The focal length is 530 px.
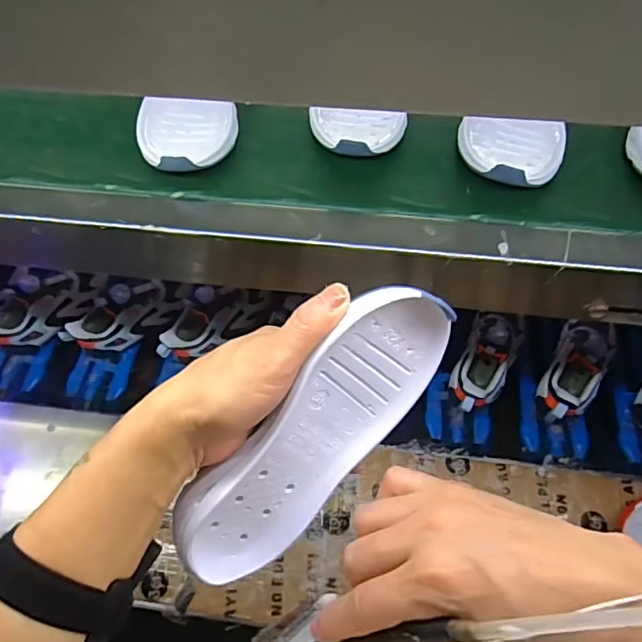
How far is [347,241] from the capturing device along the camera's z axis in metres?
0.431

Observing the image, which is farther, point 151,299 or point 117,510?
point 151,299

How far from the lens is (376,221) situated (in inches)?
17.13

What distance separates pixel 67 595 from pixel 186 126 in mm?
379

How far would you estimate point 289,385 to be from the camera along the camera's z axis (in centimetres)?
30.3

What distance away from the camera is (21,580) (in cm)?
25.5

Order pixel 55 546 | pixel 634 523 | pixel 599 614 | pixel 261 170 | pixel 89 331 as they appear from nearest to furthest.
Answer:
pixel 599 614
pixel 55 546
pixel 261 170
pixel 634 523
pixel 89 331

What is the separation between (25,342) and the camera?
31.11 inches

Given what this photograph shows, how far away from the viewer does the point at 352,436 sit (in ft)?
1.156

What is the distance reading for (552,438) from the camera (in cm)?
73.7

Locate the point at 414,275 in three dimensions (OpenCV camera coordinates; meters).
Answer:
(0.144, -0.071, 0.817)

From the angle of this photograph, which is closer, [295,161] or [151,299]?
[295,161]

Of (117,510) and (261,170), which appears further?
(261,170)

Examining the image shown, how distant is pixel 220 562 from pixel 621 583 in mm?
224

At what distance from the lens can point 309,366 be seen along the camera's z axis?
30.4cm

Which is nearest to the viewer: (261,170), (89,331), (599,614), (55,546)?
(599,614)

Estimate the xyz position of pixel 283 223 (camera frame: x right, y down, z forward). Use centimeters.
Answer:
(-3.1, -8.0, 43.6)

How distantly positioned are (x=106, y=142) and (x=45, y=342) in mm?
468

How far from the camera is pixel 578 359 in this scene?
0.700m

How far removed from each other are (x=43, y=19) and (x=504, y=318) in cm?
93.5

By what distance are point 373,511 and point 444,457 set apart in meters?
0.450

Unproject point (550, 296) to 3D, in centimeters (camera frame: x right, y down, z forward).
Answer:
(34.5, -3.7, 79.4)

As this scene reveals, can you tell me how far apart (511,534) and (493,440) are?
2.142 ft
